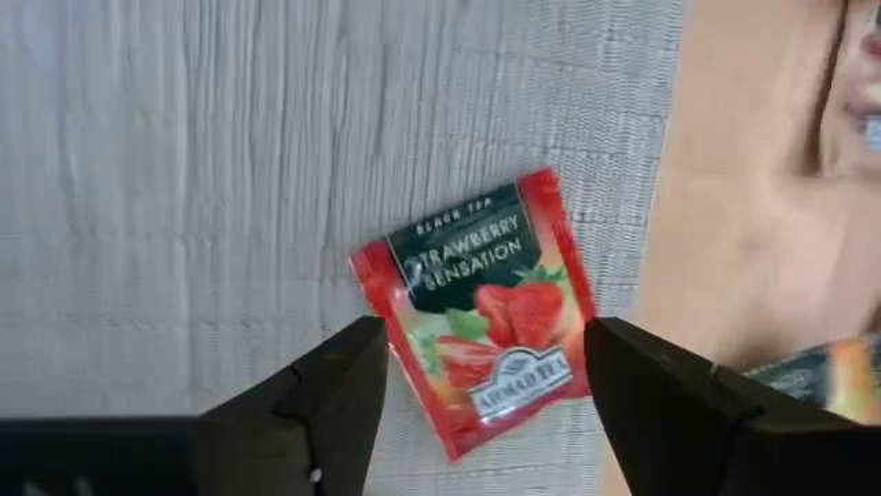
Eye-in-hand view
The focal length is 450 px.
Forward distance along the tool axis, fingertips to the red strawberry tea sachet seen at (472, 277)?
2.6cm
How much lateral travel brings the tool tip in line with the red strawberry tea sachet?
left by 0.2cm
